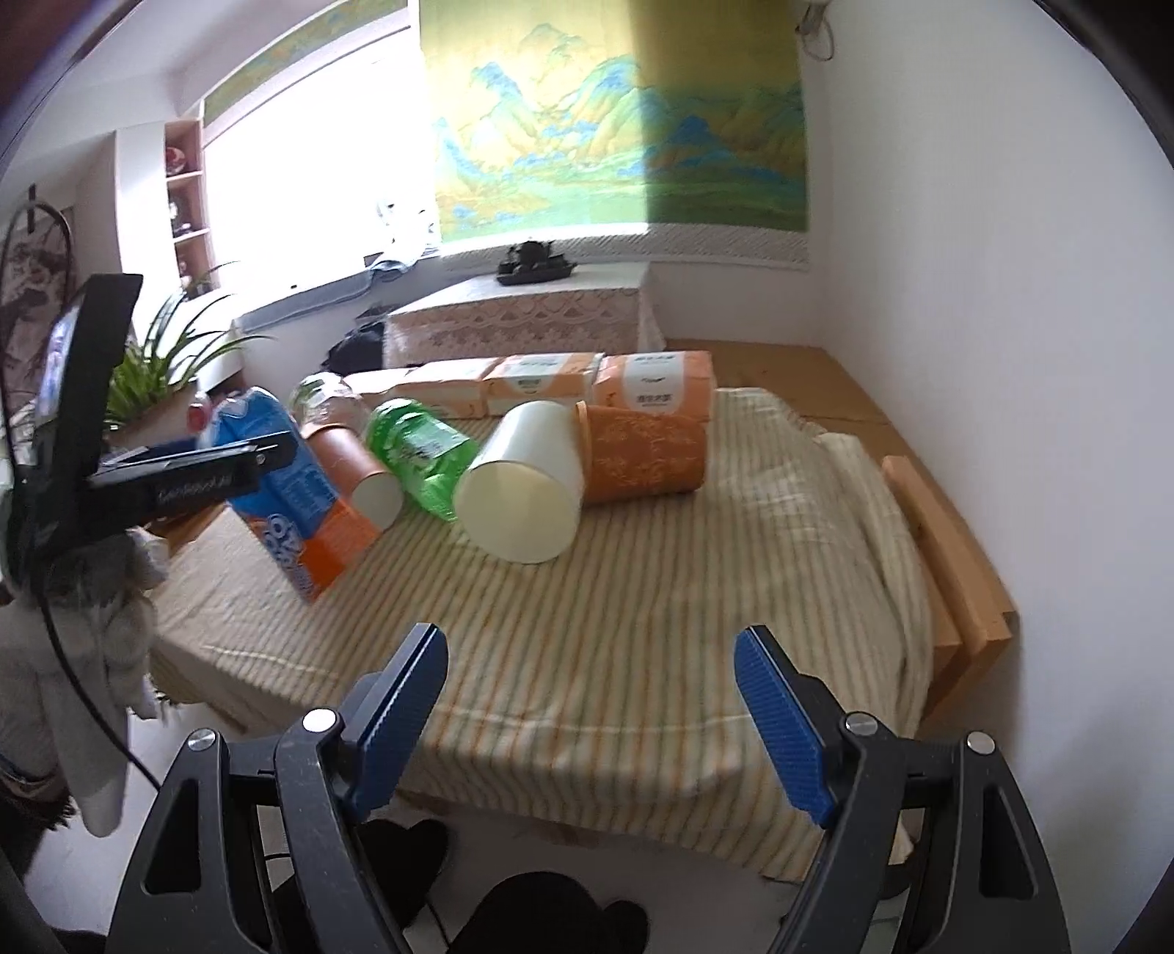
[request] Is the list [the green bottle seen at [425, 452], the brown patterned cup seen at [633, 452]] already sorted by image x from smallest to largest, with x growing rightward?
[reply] Yes
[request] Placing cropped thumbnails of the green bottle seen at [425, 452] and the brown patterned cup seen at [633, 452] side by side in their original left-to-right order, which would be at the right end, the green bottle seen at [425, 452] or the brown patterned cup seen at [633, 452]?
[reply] The brown patterned cup
